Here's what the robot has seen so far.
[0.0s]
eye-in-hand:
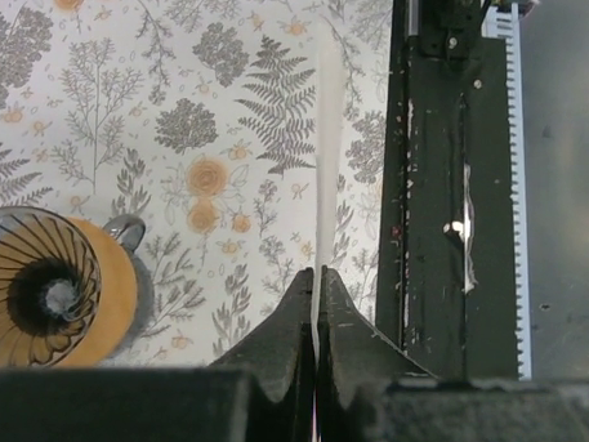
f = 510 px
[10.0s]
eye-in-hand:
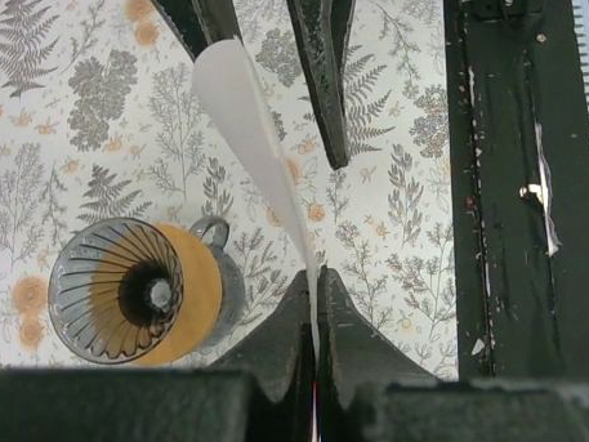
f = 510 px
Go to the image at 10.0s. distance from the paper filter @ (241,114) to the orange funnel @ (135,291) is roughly 35.5 cm
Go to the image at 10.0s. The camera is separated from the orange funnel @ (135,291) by 45.0 cm.
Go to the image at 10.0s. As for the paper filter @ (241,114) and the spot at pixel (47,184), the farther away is the spot at pixel (47,184).
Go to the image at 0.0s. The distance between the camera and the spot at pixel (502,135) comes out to 53.1 cm.
